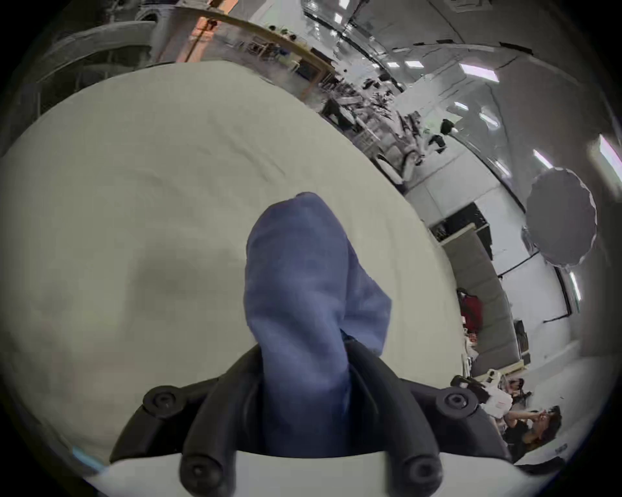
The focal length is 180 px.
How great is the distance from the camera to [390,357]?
10.13 inches

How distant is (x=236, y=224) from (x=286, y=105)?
24.53 inches

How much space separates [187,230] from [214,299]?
0.076 metres

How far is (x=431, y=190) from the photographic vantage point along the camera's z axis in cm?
281.2

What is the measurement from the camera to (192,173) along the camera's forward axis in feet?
0.620

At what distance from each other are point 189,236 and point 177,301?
0.216 ft

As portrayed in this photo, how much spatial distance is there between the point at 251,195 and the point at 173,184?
0.105m

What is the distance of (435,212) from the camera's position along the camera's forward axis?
104.17 inches

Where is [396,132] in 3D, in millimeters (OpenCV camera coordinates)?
(1687, -2319, 2944)

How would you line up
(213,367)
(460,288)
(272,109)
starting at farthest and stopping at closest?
(460,288)
(272,109)
(213,367)

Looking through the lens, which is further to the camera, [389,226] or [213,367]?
[389,226]

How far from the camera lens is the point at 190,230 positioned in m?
0.161

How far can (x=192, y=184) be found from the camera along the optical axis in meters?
0.183

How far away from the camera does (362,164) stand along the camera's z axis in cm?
75.1

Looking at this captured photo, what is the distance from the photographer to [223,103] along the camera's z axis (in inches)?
12.15

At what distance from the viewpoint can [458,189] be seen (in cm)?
234.7

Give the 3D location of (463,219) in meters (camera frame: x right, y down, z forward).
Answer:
(3.690, -0.718, 3.441)

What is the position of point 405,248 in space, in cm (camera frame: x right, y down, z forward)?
(31.0, 0.0, 55.9)

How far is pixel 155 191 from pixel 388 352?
0.399 metres

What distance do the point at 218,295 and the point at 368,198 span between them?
20.24 inches

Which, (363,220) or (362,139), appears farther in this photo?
(362,139)

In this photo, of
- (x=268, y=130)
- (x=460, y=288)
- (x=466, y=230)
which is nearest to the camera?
(x=268, y=130)

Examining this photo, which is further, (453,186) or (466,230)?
(453,186)
